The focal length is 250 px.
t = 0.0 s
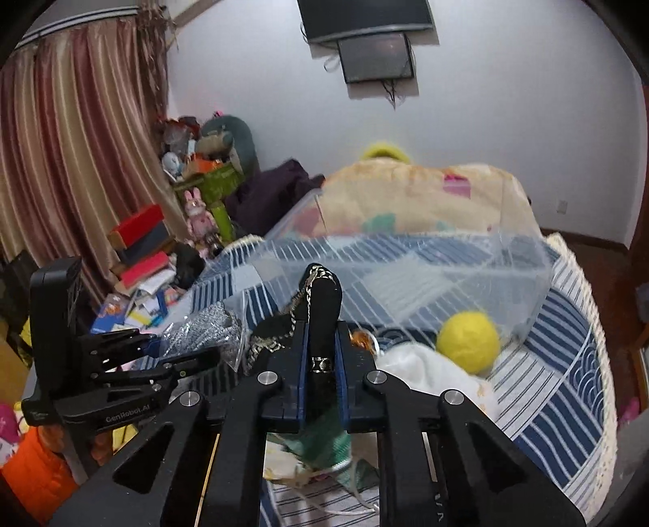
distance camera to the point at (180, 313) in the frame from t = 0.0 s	32.7 cm.
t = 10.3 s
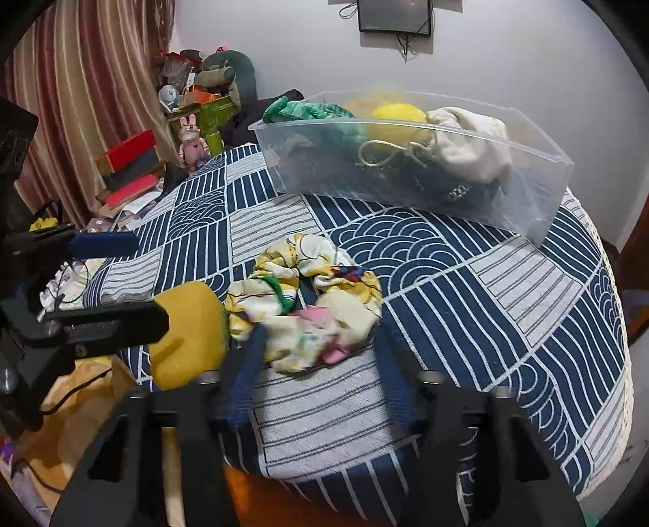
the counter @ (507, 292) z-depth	12.2 cm.
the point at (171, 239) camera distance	22.2 cm.
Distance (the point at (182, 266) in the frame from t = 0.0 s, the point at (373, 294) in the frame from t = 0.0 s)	67.3 cm.
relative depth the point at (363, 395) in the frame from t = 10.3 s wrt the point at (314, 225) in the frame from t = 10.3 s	-9.3 cm.
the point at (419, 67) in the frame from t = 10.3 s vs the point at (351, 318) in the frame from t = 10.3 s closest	The point at (351, 318) in the frame from t = 10.3 s.
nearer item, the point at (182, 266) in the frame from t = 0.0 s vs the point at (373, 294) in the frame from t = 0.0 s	The point at (373, 294) in the frame from t = 0.0 s.
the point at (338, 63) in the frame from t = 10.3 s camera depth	111.6 cm.
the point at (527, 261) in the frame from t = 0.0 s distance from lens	19.6 cm.
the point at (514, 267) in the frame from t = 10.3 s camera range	13.2 cm.
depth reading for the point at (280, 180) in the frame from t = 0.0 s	74.8 cm.
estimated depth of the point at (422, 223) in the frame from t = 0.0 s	51.1 cm.
